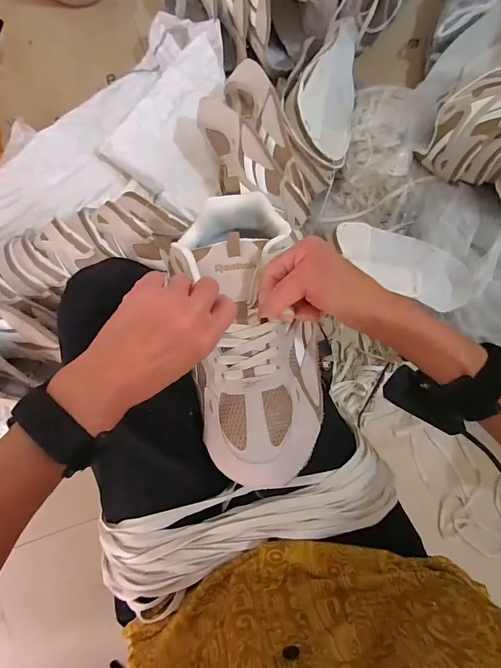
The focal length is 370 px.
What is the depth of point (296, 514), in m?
0.339
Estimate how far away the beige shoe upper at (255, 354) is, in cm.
34.8
